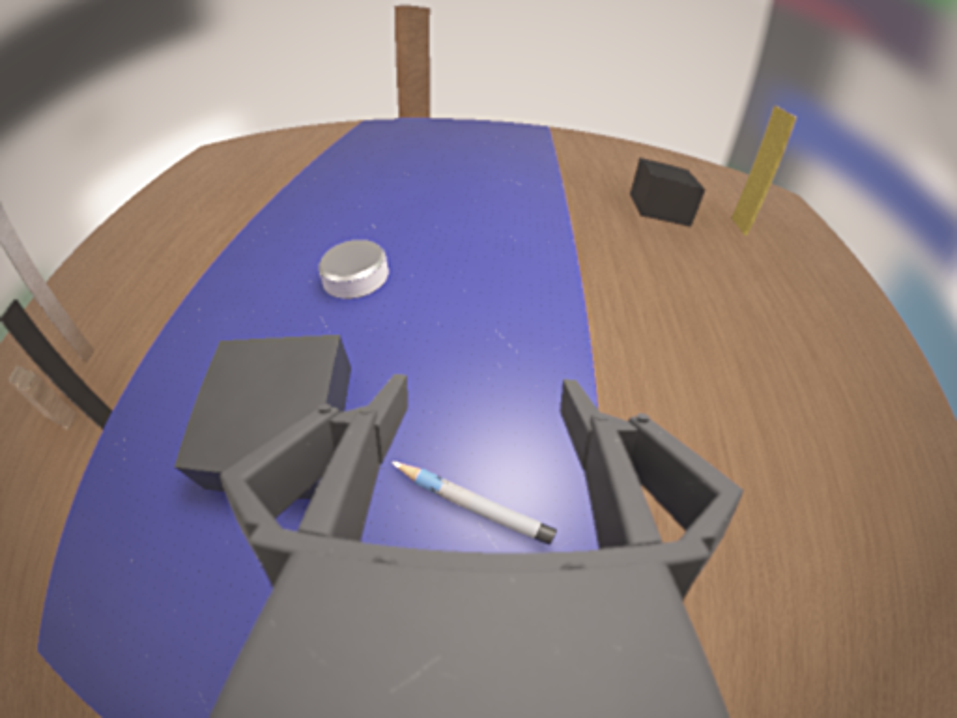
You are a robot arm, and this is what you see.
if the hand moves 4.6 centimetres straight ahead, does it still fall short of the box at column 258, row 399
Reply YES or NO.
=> YES.
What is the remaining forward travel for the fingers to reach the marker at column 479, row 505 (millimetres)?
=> That'd be 76 millimetres.
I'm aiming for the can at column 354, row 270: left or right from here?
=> Left, I think.
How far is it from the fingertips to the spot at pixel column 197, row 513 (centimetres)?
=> The spot at pixel column 197, row 513 is 30.3 centimetres away.
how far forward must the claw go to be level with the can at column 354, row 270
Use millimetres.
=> About 273 millimetres along the axis.
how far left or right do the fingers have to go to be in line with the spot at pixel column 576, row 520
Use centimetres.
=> About 7.5 centimetres to the right, I think.
